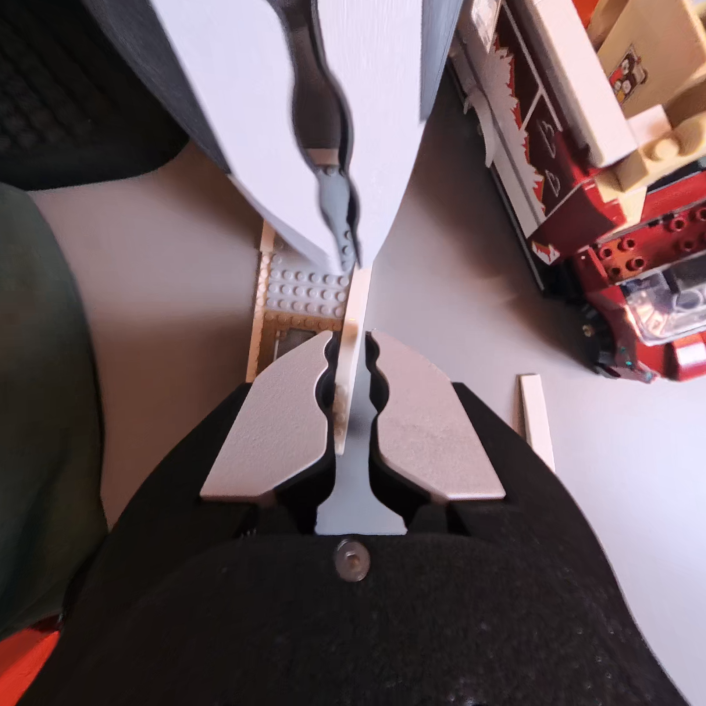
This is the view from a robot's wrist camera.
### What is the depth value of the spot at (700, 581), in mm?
132

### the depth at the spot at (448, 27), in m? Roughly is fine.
0.08

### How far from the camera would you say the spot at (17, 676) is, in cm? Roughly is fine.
86

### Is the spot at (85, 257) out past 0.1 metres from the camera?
yes

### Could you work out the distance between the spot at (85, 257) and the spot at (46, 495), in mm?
151

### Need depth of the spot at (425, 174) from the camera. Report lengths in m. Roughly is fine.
0.15

